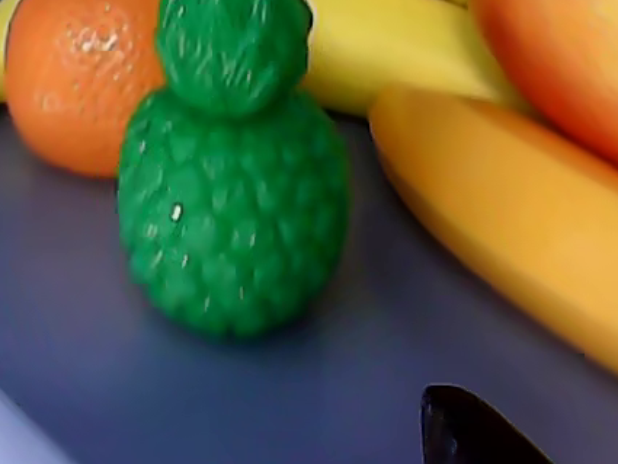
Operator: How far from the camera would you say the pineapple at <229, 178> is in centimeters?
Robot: Approximately 14.4 cm
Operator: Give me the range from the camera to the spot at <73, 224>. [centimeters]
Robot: Approximately 19.7 cm
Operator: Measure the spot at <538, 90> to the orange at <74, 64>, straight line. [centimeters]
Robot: Approximately 9.2 cm
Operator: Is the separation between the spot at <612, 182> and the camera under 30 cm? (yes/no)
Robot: Yes
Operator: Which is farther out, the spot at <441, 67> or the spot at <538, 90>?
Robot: The spot at <441, 67>
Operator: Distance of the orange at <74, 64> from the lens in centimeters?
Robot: Approximately 19.3 cm
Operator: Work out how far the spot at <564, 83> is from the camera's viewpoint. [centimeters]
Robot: Approximately 16.3 cm
